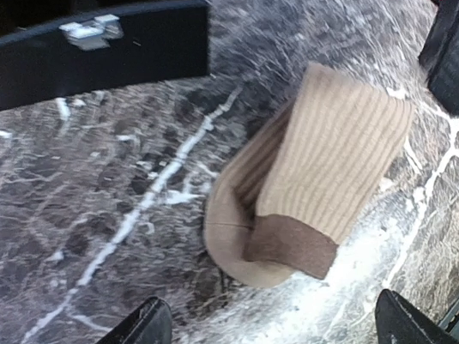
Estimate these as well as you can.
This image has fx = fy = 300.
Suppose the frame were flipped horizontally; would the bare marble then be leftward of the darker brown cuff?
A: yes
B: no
B
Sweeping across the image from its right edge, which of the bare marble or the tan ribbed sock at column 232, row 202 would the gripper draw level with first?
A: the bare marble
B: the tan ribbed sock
B
